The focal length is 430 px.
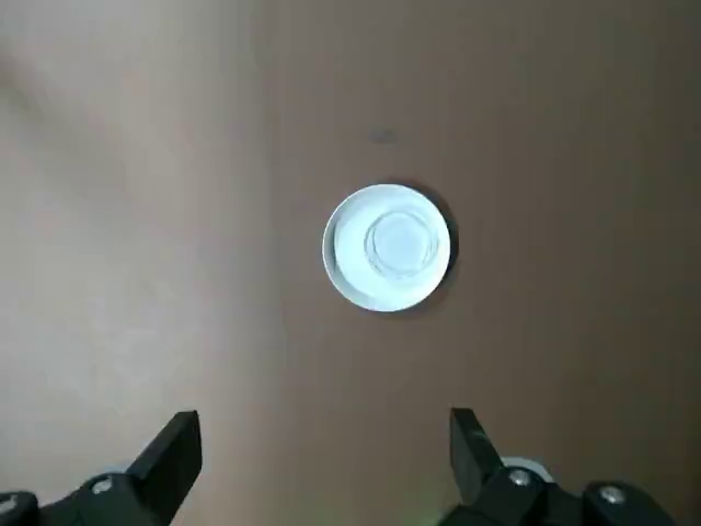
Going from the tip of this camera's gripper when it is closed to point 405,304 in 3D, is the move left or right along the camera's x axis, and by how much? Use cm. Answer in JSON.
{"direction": "right", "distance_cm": 8.7}

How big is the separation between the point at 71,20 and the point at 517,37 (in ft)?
2.06

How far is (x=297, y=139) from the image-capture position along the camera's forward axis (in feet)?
2.00

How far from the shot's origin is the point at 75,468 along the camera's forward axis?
68.2cm

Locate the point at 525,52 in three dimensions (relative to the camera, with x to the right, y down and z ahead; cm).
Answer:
(24.2, -29.7, 58.7)

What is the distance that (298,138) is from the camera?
0.61m

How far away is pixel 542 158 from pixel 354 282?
324mm

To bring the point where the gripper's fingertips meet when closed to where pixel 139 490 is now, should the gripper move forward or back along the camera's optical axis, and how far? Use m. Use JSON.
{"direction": "back", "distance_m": 0.052}

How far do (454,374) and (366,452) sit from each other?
186 mm

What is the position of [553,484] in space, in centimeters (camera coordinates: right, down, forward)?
(4.7, 5.1, 9.8)

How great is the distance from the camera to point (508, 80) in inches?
23.32

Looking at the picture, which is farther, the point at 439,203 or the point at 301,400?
the point at 301,400

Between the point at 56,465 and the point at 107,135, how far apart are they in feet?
1.75

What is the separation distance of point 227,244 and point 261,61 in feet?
0.87

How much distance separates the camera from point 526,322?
63.4 centimetres

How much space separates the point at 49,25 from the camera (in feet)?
1.96

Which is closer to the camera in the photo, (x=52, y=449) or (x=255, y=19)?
(x=255, y=19)

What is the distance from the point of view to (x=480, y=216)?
61.8cm

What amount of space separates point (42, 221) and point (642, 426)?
964 millimetres

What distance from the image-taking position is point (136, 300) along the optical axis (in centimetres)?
64.5

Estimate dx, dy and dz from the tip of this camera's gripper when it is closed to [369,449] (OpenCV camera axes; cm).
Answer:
(3.6, 23.7, 51.1)

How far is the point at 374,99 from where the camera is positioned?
0.60m

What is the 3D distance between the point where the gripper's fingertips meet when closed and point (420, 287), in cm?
47.9

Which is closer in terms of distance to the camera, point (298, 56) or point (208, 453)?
point (298, 56)

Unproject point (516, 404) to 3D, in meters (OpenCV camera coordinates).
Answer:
(0.253, 0.216, 0.650)
